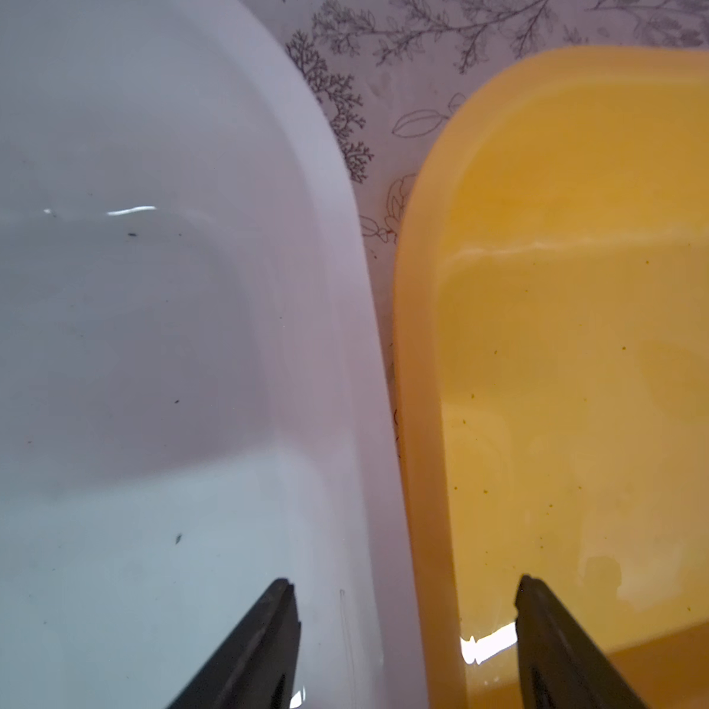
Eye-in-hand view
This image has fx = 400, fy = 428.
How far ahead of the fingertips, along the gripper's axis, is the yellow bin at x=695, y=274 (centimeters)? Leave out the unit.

10.8

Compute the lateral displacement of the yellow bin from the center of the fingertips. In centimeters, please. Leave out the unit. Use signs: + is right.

+12.3

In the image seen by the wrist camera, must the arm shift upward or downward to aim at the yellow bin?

up

